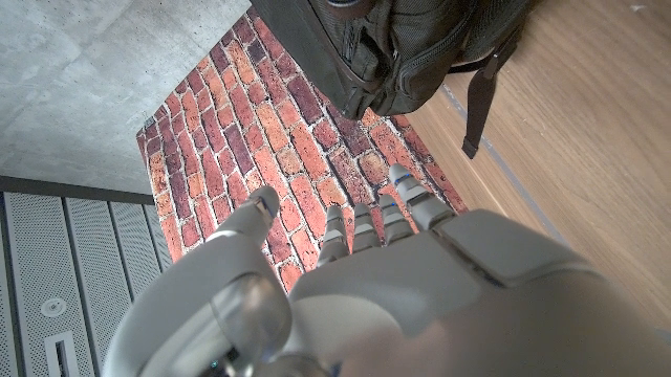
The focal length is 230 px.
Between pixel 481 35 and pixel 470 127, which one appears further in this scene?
pixel 470 127

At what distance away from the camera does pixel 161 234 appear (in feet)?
5.196

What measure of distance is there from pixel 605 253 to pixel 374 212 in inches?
16.07

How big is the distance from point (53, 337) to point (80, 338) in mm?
83

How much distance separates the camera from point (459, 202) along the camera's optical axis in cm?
57.6

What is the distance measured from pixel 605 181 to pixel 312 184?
1.837 ft

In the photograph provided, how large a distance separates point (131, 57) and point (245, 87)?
514 mm

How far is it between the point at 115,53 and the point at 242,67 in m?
0.502

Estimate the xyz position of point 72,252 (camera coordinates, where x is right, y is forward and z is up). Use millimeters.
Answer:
(-1265, 1148, -264)

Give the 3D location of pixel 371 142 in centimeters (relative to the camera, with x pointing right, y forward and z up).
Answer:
(11.7, 65.8, 13.4)

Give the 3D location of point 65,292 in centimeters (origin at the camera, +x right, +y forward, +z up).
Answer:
(-119.1, 105.1, -40.6)

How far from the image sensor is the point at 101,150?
1194mm

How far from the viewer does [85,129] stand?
107.2 centimetres

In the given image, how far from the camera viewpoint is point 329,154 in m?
0.688

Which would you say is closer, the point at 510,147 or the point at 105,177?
the point at 510,147

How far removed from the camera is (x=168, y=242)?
2.617 feet

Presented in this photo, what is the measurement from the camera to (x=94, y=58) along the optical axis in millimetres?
879

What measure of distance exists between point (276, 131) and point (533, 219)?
674 mm

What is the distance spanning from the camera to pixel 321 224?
2.135 feet

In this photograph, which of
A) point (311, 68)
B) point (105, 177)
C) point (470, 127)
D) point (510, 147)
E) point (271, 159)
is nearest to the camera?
point (510, 147)

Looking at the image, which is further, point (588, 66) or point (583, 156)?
point (583, 156)

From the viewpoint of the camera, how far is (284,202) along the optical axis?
70.3 centimetres

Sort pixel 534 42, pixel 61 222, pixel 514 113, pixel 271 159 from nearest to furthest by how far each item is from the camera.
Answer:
pixel 534 42
pixel 514 113
pixel 271 159
pixel 61 222
